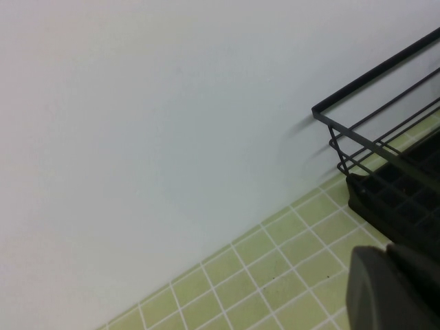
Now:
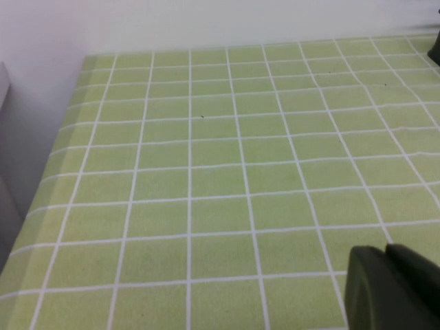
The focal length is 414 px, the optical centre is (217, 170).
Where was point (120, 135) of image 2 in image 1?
out of view
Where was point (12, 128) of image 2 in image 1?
out of view
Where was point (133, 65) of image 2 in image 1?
out of view
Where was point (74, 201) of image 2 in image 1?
out of view
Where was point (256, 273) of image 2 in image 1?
out of view
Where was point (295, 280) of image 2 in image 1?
out of view
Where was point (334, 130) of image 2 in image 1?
out of view
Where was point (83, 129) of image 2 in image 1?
out of view
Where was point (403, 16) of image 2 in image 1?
[310, 174]
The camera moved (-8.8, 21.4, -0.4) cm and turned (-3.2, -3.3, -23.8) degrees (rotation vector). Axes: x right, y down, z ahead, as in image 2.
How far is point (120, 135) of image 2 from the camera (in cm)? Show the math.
Same point in image 1: out of view, so can't triangulate
Estimated depth ≈ 40.7 cm
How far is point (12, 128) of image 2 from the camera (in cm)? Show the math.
Same point in image 1: out of view, so can't triangulate
Estimated depth ≈ 56.9 cm
